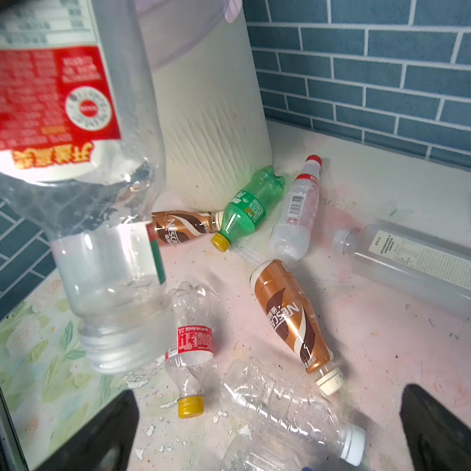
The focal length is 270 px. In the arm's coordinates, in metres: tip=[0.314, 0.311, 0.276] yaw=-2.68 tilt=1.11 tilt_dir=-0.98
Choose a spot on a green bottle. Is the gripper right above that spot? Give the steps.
Green bottle: at (247, 208)
Spot straight below the gripper: (324, 438)
Offset right in the picture ≈ -0.076 m
Offset up in the picture ≈ 0.289 m
Picture right, in the arm's axes = (cos(yaw), sin(yaw)) = (cos(-2.68), sin(-2.68)) = (-0.895, -0.445)
Picture up, in the arm's axes = (-sin(yaw), cos(yaw)) = (0.445, -0.895)
Move = offset right × picture right + offset up × picture up = -0.076 × (-0.895, -0.445) + 0.289 × (0.445, -0.895) = (0.197, -0.225) m
New position = tip + move = (0.314, 0.311) + (0.197, -0.225) = (0.511, 0.086) m
Distance to move = √(0.197² + (-0.225)²) = 0.299 m
Lined up (within 0.02 m)? 0.299 ≥ 0.02, so no
